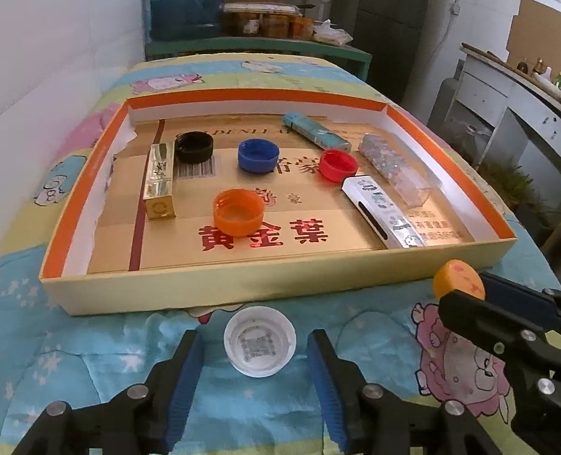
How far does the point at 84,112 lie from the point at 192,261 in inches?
13.28

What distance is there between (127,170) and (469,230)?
27.9 centimetres

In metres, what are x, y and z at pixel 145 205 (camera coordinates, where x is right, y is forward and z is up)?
(-0.078, 0.153, 0.015)

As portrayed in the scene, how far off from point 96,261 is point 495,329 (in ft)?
0.66

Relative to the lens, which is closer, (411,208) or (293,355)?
(293,355)

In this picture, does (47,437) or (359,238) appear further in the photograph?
(359,238)

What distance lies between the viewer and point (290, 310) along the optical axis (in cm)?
13.3

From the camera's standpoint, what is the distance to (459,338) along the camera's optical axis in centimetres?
13.1

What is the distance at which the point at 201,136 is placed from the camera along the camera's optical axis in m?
0.21

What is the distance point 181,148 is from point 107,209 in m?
0.07

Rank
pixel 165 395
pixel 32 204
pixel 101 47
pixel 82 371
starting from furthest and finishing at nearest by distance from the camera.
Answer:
pixel 101 47
pixel 32 204
pixel 82 371
pixel 165 395

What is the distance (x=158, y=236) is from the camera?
15.4 cm

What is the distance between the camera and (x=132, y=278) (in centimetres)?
9.9

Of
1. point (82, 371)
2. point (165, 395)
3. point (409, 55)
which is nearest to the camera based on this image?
point (165, 395)

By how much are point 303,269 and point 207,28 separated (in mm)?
976

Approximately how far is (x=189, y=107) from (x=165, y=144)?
0.342 ft

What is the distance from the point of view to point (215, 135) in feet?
0.80

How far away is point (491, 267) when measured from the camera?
7.08 inches

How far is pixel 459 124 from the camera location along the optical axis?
1243 millimetres

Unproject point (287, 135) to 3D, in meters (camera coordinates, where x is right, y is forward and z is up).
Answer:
(0.007, 0.261, 0.088)

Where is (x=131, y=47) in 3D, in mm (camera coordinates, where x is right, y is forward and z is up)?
(-363, 552, 484)

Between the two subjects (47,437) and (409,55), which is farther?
(409,55)

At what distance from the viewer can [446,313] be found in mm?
110
